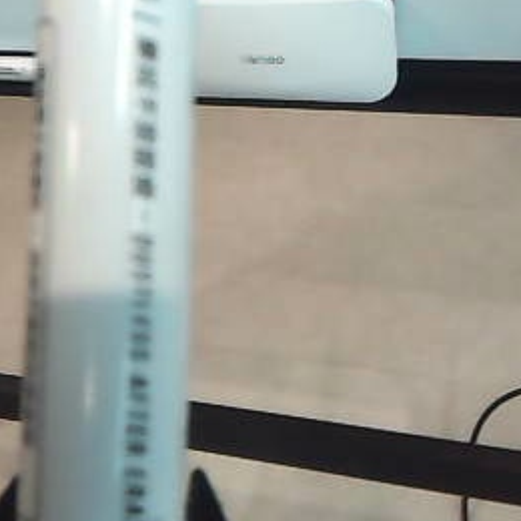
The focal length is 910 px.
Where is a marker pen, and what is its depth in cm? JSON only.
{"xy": [119, 117], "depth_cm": 8.1}
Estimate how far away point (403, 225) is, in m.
1.319
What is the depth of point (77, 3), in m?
0.081
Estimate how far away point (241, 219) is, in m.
1.397
